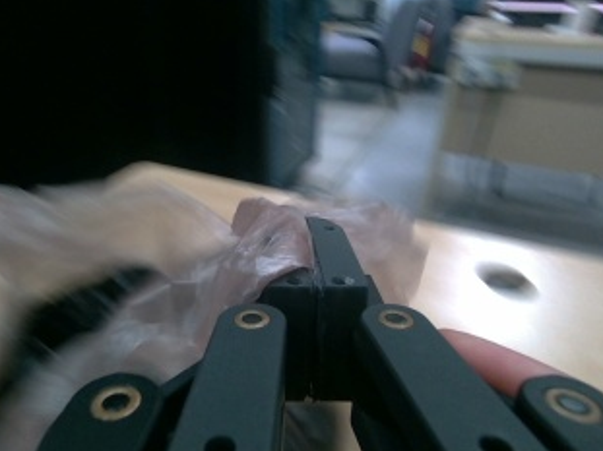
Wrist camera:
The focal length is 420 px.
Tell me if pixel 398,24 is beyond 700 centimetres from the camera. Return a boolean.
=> False
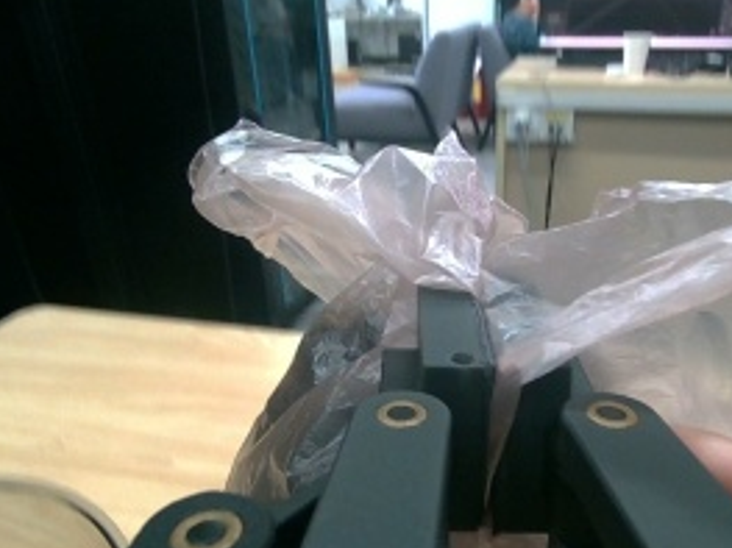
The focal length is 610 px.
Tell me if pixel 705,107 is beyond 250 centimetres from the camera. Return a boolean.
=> False
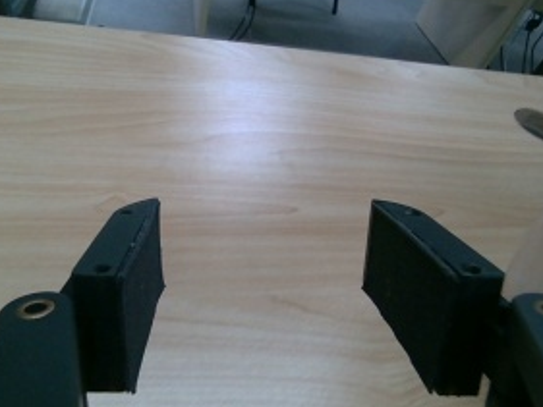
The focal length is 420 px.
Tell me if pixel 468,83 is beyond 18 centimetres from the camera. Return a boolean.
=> True
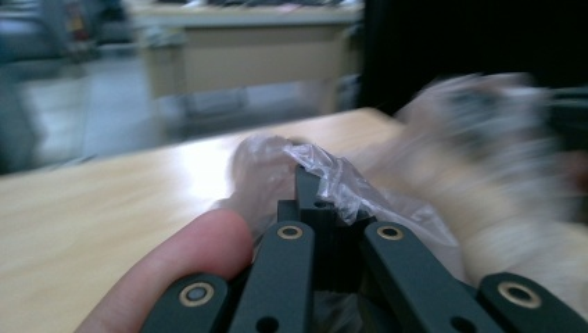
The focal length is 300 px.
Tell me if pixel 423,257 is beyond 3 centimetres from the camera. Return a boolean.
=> True
